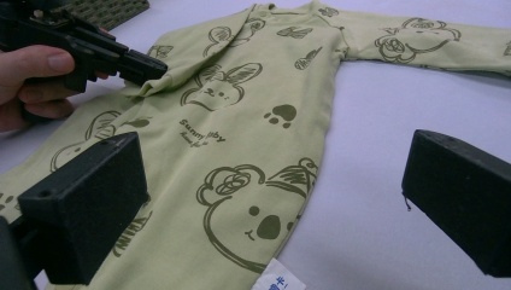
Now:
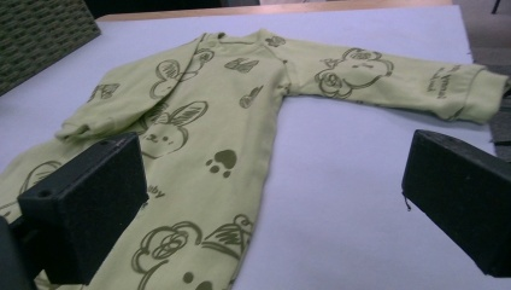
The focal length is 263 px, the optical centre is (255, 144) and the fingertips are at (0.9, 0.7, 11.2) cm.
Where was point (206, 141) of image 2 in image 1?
[263, 97]
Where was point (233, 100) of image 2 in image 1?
[288, 63]
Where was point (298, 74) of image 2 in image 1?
[355, 40]
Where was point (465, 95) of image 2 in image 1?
out of view
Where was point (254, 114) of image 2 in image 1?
[313, 73]
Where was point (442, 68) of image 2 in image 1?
out of view
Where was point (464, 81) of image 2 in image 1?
out of view
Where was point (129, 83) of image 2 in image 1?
[183, 46]
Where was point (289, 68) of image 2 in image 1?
[346, 34]
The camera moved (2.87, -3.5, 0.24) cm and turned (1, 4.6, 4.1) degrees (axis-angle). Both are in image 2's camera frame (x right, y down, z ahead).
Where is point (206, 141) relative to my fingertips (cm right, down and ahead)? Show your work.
Same point in image 1: (263, 97)
Lens distortion: small
Corrected for the turn = (263, 97) rotated by (-1, -4.6, -4.1) degrees = (239, 102)
Shift in y = 102 − 141 = -39 px
Pixels from centre = 102 − 144 = -42 px
Depth = (focal length × move down − pixels from centre × move ahead) ÷ shift = (263 × (-3.5) − (-42) × 0.24) ÷ (-39) = (-920.5 − (-10.08)) ÷ (-39) = -910.42 ÷ (-39) = 23.3 cm
Right of the camera = (x − centre x) × depth ÷ focal length = (206 − 255) × 23.3 ÷ 263 = -4.3 cm
Down from the camera = (y − centre y) × depth ÷ focal length = (141 − 144) × 23.3 ÷ 263 = -0.3 cm
Offset = (right, down, depth) − fingertips = (-4.3, -0.3, 23.3) − (0.9, 0.7, 11.2) = (-5.2, -1.0, 12.1) cm
Would closing now pinch that exact spot? no
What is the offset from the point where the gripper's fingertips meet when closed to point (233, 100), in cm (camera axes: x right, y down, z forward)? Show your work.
Same point in image 1: (288, 63)
Lens distortion: small
Corrected for the turn = (288, 63) rotated by (-1, -4.6, -4.1) degrees = (261, 67)
Shift in y = 67 − 100 = -33 px
Pixels from centre = 67 − 144 = -77 px
Depth = (focal length × move down − pixels from centre × move ahead) ÷ shift = (263 × (-3.5) − (-77) × 0.24) ÷ (-33) = (-920.5 − (-18.48)) ÷ (-33) = -902.02 ÷ (-33) = 27.3 cm
Right of the camera = (x − centre x) × depth ÷ focal length = (233 − 255) × 27.3 ÷ 263 = -2.3 cm
Down from the camera = (y − centre y) × depth ÷ focal length = (100 − 144) × 27.3 ÷ 263 = -4.6 cm
Offset = (right, down, depth) − fingertips = (-2.3, -4.6, 27.3) − (0.9, 0.7, 11.2) = (-3.2, -5.3, 16.1) cm
Would closing now pinch that exact spot? no
